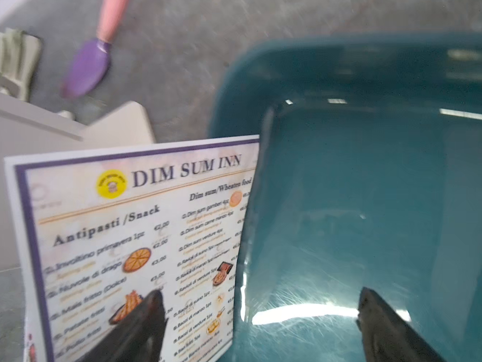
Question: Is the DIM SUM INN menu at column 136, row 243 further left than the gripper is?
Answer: Yes.

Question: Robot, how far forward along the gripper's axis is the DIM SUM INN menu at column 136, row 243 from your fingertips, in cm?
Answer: About 4.1 centimeters.

